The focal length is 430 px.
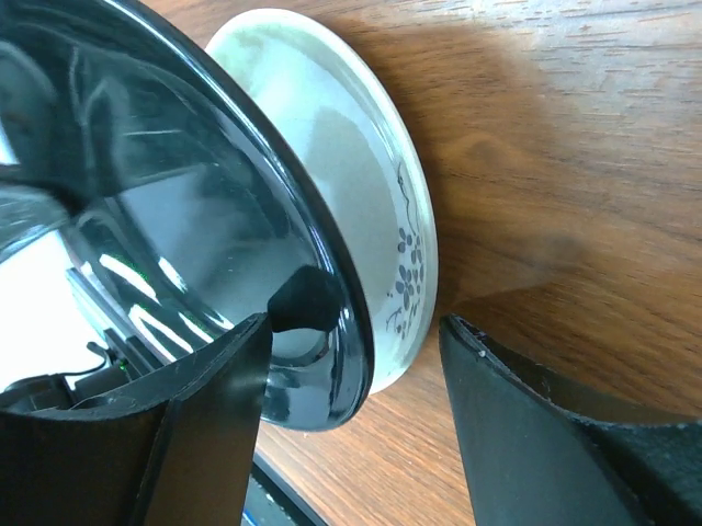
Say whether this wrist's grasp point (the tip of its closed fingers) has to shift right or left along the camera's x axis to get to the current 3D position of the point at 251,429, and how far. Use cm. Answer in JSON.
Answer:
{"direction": "left", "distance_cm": 2.8}

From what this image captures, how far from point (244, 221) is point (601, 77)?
10.2cm

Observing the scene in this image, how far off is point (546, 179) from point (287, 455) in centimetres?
25.7

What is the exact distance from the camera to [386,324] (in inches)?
6.49

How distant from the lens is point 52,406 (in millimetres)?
456

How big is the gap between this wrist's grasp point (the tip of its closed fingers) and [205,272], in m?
0.062

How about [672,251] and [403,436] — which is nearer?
[672,251]

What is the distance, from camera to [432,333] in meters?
0.158

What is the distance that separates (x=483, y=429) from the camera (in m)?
0.097

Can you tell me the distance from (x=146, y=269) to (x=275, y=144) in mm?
119

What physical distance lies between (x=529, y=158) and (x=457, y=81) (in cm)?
3.0

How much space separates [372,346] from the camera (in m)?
0.121

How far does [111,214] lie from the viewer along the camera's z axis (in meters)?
0.176

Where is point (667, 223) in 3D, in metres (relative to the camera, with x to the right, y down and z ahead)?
(0.069, -0.010, 0.095)

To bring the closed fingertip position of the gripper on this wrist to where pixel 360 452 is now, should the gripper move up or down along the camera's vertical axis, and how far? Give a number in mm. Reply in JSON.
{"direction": "down", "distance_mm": 77}

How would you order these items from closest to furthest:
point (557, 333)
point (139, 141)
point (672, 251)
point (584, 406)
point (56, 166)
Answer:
point (584, 406), point (672, 251), point (557, 333), point (139, 141), point (56, 166)

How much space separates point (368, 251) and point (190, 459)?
0.104 m

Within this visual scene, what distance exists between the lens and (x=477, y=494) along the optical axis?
4.02 inches

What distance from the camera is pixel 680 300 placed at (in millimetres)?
98

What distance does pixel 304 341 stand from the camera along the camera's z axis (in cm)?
14.0

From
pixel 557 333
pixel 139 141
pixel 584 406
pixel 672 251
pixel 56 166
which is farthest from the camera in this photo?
pixel 56 166

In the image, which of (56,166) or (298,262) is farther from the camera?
(56,166)

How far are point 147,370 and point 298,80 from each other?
45.0 centimetres

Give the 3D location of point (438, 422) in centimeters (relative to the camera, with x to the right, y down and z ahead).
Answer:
(3.1, 6.1, 17.2)

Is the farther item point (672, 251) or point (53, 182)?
point (53, 182)

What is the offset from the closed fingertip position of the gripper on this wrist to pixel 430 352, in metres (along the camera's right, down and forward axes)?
(0.028, 0.013, 0.013)

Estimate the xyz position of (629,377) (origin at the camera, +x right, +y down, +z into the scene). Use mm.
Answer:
(71, 28, 112)
